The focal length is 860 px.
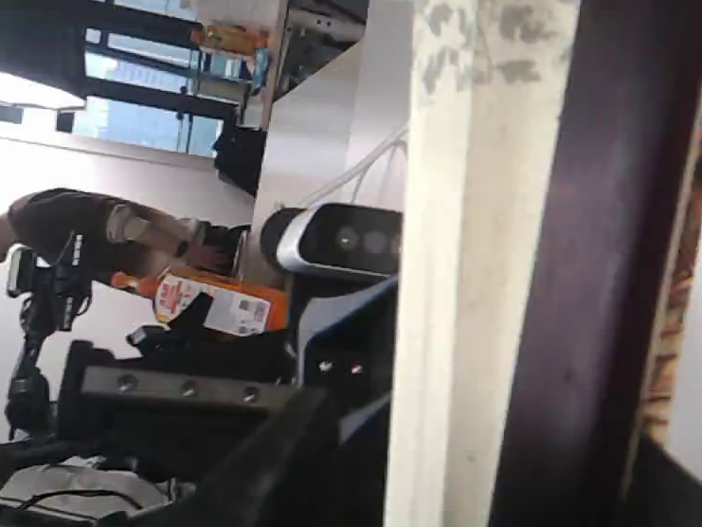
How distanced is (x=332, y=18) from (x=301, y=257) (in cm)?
231.7

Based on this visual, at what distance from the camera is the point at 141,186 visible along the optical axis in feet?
11.931

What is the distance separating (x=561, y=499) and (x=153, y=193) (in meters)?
3.656

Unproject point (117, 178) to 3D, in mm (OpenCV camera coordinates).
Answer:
(-941, -347, 3629)

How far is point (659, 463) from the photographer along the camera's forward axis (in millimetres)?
90

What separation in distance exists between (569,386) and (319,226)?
0.214 metres

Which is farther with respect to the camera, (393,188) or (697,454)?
(393,188)

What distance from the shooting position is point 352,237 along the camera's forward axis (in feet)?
0.956

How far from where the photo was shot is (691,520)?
3.06 inches

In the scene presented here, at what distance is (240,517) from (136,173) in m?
3.690

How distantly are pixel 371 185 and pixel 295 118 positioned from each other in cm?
81.0

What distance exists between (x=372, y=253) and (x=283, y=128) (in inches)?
60.70

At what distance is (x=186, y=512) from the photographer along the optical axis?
8.4cm

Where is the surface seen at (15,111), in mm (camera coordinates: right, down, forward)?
(-1364, -626, 3703)

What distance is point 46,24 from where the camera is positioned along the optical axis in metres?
3.324

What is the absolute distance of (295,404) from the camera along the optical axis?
110 mm

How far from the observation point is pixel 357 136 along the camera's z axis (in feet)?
3.214

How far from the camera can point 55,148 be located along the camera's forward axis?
361.8 cm

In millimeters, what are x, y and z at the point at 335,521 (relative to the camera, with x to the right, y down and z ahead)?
(-2, 33, 113)
